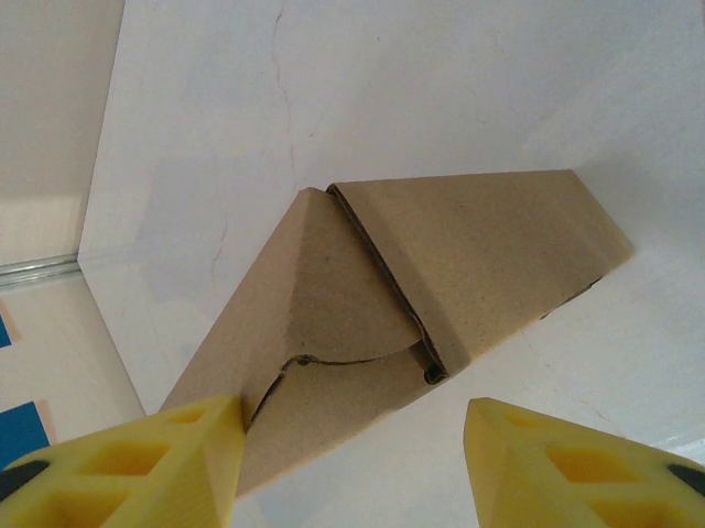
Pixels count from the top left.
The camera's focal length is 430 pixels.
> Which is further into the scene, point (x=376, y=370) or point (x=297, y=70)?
I think point (x=297, y=70).
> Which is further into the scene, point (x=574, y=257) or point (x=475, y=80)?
I think point (x=475, y=80).
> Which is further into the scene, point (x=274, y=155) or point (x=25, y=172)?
I think point (x=25, y=172).
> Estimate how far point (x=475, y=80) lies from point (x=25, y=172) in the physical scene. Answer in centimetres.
Best guess: 67.2cm.
